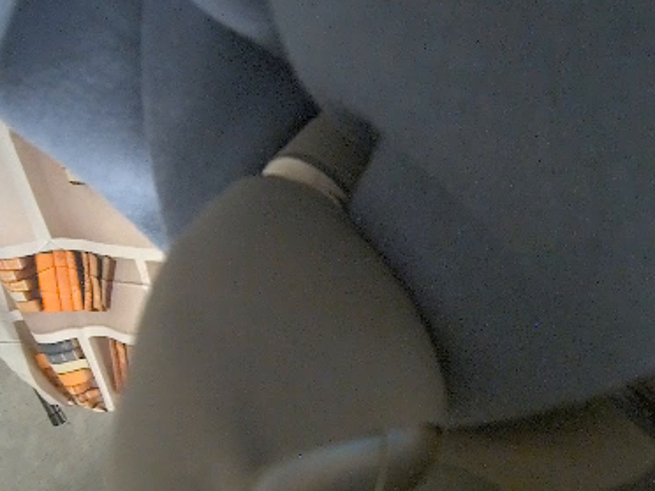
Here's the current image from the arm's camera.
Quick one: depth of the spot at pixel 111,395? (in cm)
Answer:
roughly 75.4 cm
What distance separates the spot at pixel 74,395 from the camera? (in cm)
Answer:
roughly 75.3 cm
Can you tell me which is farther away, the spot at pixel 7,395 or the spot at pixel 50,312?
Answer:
the spot at pixel 7,395
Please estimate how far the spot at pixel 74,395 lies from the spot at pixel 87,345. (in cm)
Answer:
roughly 10.5 cm
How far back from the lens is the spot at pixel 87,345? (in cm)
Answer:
roughly 71.9 cm
